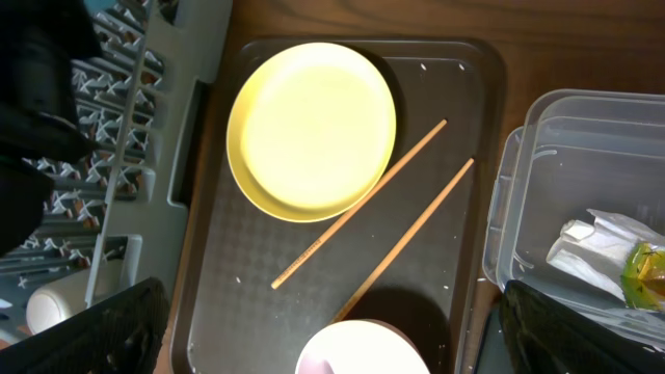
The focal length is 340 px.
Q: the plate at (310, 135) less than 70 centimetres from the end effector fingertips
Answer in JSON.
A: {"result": true}
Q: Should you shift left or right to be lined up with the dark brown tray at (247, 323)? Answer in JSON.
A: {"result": "left"}
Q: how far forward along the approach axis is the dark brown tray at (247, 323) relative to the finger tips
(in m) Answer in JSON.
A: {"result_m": 0.196}
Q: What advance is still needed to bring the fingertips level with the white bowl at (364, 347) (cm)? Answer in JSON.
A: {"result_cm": 14.7}
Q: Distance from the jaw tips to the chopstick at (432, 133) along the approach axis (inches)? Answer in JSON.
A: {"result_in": 9.4}
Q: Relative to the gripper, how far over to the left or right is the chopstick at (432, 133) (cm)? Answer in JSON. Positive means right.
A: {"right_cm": 9.6}
